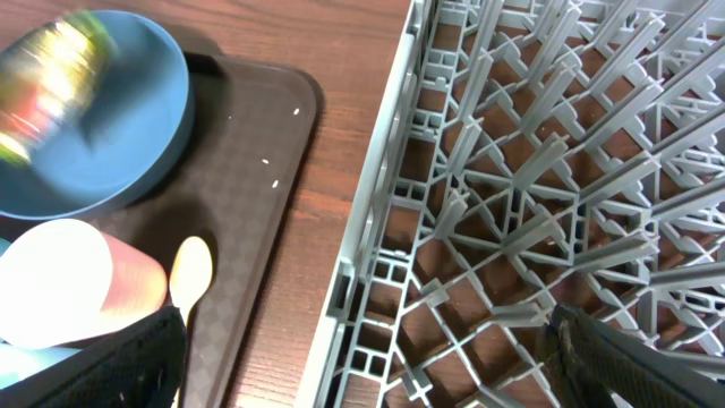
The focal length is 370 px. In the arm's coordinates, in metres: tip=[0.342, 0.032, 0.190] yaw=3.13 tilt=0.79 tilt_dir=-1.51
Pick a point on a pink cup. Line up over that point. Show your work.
Pink cup: pixel (82, 283)
Spot straight below the gripper: (377, 339)
Offset right in the image: about -0.175 m
Offset up in the image: about 0.028 m
Image right, in the arm's axes = (cos(yaw), sin(yaw)) = (cos(3.13), sin(3.13)) = (-1.000, 0.012)
Image up, in the arm's axes = (-sin(yaw), cos(yaw)) = (-0.012, -1.000)
Move = offset right * image right + offset up * image up = -0.175 * (-1.000, 0.012) + 0.028 * (-0.012, -1.000) = (0.175, -0.030) m
Goal = tip + move = (0.342, 0.032) + (0.175, -0.030) = (0.517, 0.002) m
Distance to move = sqrt(0.175^2 + (-0.030)^2) = 0.178 m
Already lined up (within 0.02 m)? 0.178 >= 0.02, so no
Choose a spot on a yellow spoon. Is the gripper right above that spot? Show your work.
Yellow spoon: pixel (193, 270)
Spot straight below the gripper: (377, 339)
Offset right in the image: about -0.148 m
Offset up in the image: about 0.049 m
Image right, in the arm's axes = (cos(yaw), sin(yaw)) = (cos(3.13), sin(3.13)) = (-1.000, 0.012)
Image up, in the arm's axes = (-sin(yaw), cos(yaw)) = (-0.012, -1.000)
Move = offset right * image right + offset up * image up = -0.148 * (-1.000, 0.012) + 0.049 * (-0.012, -1.000) = (0.147, -0.051) m
Goal = tip + move = (0.342, 0.032) + (0.147, -0.051) = (0.489, -0.019) m
Distance to move = sqrt(0.147^2 + (-0.051)^2) = 0.156 m
Lined up (within 0.02 m)? 0.156 >= 0.02, so no
